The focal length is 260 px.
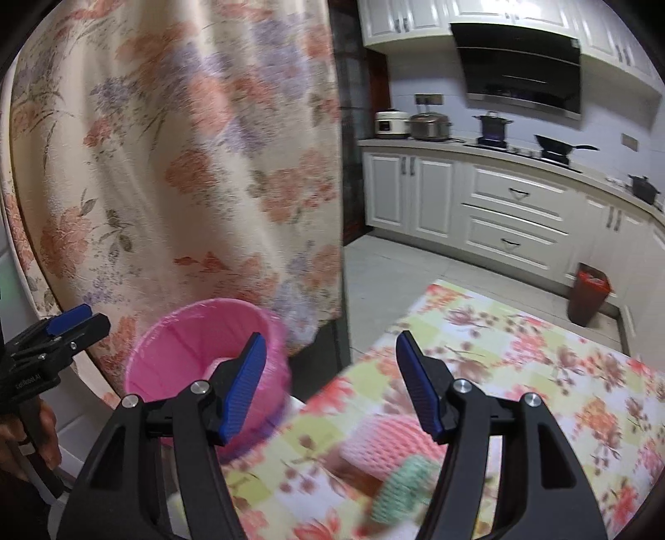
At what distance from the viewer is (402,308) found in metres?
1.327

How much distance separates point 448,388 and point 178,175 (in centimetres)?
40.0

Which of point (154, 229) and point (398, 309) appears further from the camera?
point (398, 309)

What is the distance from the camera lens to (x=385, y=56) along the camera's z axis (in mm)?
1608

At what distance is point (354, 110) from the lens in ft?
5.877

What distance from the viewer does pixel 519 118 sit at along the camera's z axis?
3.928ft

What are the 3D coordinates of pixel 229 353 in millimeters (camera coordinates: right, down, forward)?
(-188, 147, 431)

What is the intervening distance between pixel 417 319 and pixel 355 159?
1887mm

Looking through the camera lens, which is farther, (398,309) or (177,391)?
(398,309)

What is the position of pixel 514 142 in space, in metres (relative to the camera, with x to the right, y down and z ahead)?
(1.325, -0.948, 1.322)

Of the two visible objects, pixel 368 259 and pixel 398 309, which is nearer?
pixel 398 309

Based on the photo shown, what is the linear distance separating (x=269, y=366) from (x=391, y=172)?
5.542 feet

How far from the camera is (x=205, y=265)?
0.395 m

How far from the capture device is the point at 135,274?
31.9cm

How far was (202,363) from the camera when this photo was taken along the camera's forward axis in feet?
1.373

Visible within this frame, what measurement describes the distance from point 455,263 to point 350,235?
0.870 m

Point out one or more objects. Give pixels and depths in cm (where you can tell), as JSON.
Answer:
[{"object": "dark red bin", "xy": [588, 296]}, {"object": "green foam net", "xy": [401, 488]}, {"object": "floral cloth", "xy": [520, 382], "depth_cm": 26.3}, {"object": "pink foam net", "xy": [389, 443]}]

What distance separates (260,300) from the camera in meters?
0.463
